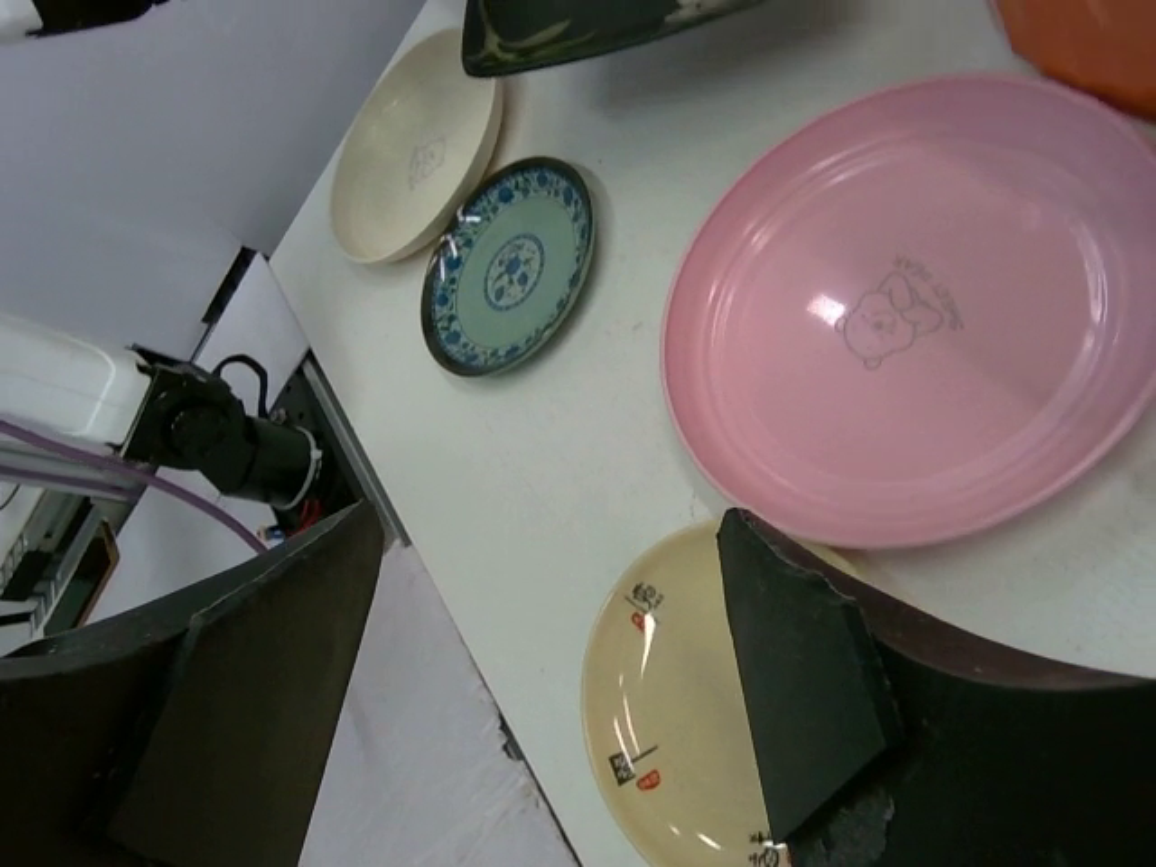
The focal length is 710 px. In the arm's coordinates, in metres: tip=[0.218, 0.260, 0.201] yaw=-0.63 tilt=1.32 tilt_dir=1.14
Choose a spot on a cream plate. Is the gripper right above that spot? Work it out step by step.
Cream plate: pixel (663, 714)
Where the gripper would land: (846, 614)
Gap right in the image ~ -0.086 m
Gap up in the image ~ -0.038 m
Image right, in the arm's axes = (cos(yaw), sin(yaw)) = (cos(-0.63), sin(-0.63)) = (0.808, -0.589)
Image up, in the arm's axes = (-sin(yaw), cos(yaw)) = (0.589, 0.808)
Move = gap right * image right + gap up * image up = -0.086 * (0.808, -0.589) + (-0.038) * (0.589, 0.808) = (-0.092, 0.020) m
New position = tip + move = (0.218, 0.260) + (-0.092, 0.020) = (0.126, 0.280) m
Length of the move = sqrt((-0.092)**2 + 0.020**2) = 0.094 m
Lined up (within 0.02 m)? 0.094 >= 0.02, so no
